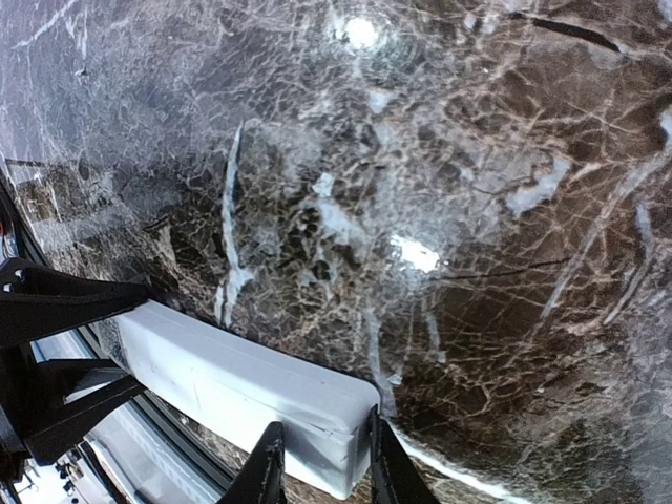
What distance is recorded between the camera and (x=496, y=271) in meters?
0.070

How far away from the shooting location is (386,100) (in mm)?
71

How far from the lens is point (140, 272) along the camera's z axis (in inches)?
6.05

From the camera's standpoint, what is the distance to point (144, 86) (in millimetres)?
113

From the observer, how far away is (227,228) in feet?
0.360

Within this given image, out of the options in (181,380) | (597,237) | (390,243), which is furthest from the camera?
(181,380)

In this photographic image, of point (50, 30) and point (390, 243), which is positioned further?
point (50, 30)

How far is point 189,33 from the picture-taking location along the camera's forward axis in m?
0.094

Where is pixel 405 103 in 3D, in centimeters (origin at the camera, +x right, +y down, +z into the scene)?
(1.7, -3.1, 6.9)

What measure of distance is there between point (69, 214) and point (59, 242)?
0.052 m

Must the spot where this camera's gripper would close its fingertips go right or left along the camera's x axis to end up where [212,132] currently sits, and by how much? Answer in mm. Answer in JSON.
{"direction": "left", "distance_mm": 35}

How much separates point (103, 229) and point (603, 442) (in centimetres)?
22.3

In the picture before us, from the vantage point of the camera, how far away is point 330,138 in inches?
3.20

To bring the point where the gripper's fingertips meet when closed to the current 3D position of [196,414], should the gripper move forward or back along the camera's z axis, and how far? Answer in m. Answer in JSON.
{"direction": "forward", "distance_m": 0.026}

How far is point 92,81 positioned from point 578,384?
0.216m

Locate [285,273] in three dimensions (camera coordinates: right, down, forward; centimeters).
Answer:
(-1.2, 0.6, 10.2)

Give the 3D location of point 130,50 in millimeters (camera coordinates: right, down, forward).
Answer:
(-77, -79, 112)

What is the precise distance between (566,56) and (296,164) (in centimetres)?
6.6

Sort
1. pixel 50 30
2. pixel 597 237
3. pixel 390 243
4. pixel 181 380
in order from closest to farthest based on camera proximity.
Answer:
1. pixel 597 237
2. pixel 390 243
3. pixel 181 380
4. pixel 50 30

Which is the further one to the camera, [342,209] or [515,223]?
[342,209]

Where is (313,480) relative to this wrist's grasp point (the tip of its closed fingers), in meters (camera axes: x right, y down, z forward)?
(-0.004, 0.017, 0.001)

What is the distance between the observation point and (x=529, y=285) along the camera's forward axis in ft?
0.220

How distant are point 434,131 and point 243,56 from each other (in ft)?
0.184

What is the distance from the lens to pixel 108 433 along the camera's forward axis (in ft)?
1.173

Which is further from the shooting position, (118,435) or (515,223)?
(118,435)

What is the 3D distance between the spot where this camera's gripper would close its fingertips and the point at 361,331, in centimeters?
3.2

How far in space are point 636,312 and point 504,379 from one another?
3.5 cm
